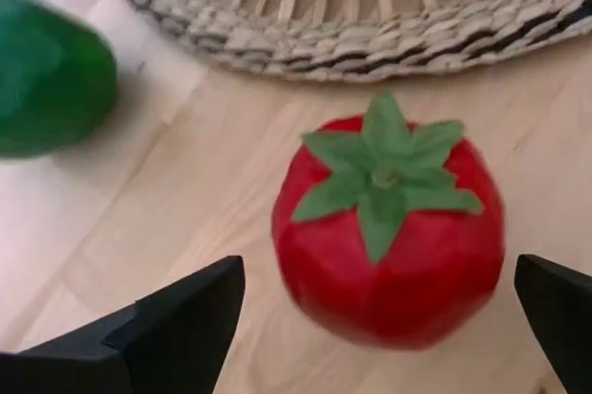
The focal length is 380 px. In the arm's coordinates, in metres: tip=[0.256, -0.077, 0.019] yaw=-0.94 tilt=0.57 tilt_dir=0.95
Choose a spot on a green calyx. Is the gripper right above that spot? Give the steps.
Green calyx: pixel (386, 234)
Where the gripper would land: (376, 275)
Error right in the picture ~ 0.006 m
Error up in the picture ~ 0.009 m
Picture right, in the arm's axes = (cos(yaw), sin(yaw)) = (cos(-0.94), sin(-0.94)) = (0.590, -0.808)
Picture up, in the arm's axes = (-sin(yaw), cos(yaw)) = (0.808, 0.590)
Move = error right * picture right + error up * picture up = 0.006 * (0.590, -0.808) + 0.009 * (0.808, 0.590) = (0.011, 0.000) m
New position = tip + move = (0.256, -0.077) + (0.011, 0.000) = (0.267, -0.077) m
Distance to move = sqrt(0.011**2 + 0.000**2) = 0.011 m
Lined up (within 0.02 m)? 0.011 < 0.02, so yes
